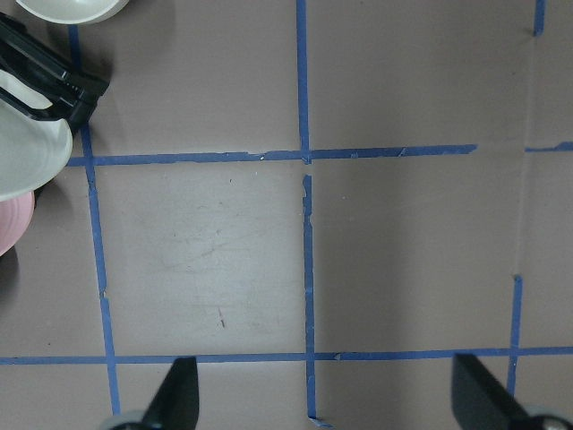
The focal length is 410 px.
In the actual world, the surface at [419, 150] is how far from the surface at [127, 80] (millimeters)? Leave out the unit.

319

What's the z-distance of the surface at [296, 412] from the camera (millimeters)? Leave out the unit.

508

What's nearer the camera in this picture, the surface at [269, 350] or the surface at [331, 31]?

surface at [331, 31]

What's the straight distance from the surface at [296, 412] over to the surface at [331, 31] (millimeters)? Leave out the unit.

440

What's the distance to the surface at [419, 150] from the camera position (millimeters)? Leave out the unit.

445

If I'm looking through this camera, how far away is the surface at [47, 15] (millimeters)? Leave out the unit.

385

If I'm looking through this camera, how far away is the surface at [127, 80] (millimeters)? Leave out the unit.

437

